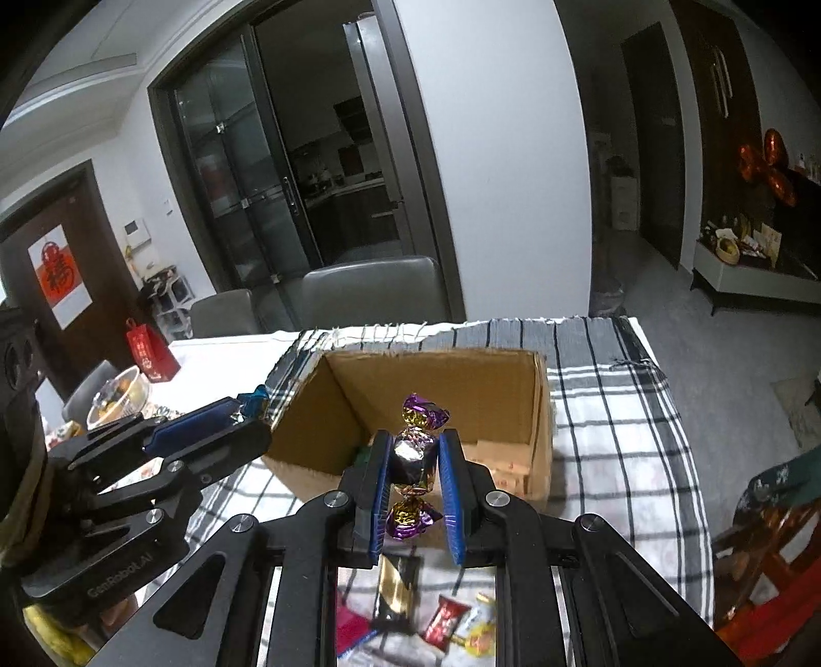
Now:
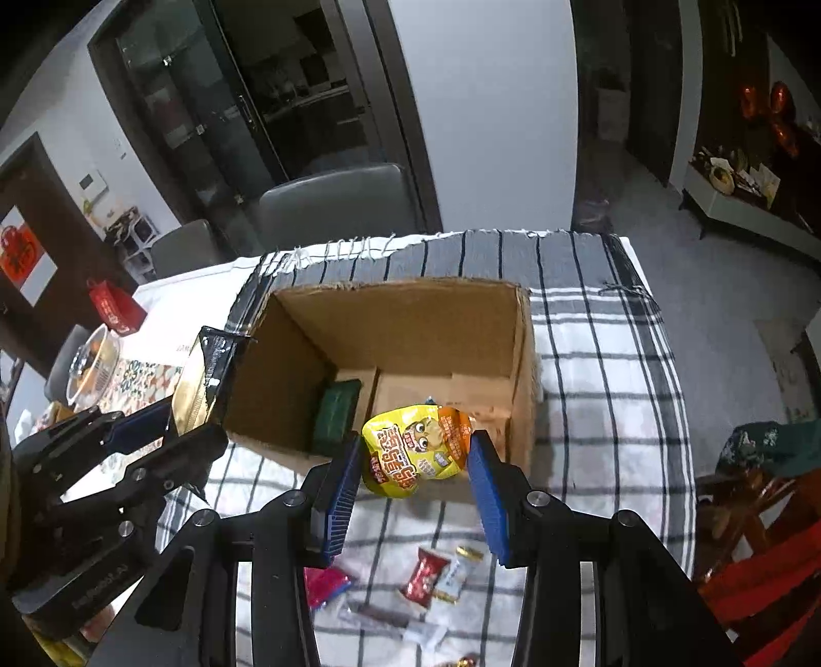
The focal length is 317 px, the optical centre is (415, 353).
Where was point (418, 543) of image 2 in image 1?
[439, 591]
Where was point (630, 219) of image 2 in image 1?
[644, 306]
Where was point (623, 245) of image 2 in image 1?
[631, 325]
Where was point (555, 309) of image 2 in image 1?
[570, 385]
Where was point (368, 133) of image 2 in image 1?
[400, 228]
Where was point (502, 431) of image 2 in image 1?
[522, 489]
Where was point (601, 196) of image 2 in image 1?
[616, 286]
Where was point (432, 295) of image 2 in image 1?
[464, 363]
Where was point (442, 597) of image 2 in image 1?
[460, 644]
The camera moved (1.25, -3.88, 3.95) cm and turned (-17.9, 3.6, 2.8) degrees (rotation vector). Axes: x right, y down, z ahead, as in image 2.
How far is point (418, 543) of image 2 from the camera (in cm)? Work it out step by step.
Same point in image 1: (439, 591)
Lens distortion: too large to triangulate
Depth ≈ 27.2 cm
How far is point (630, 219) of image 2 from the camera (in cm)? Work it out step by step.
Same point in image 1: (644, 306)
Lens distortion: too large to triangulate
Depth ≈ 149.9 cm
